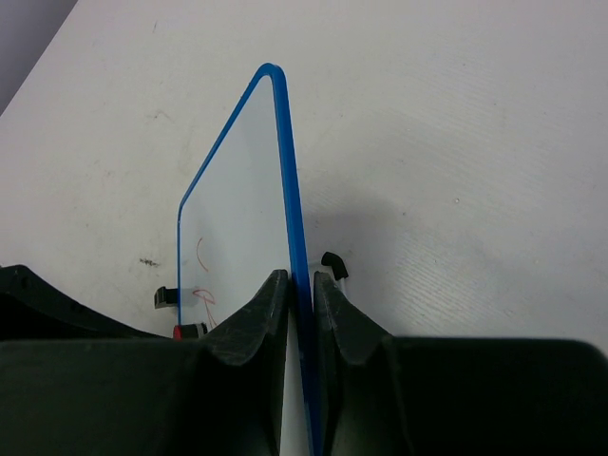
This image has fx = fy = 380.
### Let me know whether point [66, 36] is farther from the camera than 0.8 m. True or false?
False

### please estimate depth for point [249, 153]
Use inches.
About 7.6 in

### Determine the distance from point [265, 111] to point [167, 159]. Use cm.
About 25.3 cm

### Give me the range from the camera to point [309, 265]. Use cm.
About 30.2 cm

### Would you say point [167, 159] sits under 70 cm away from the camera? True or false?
True

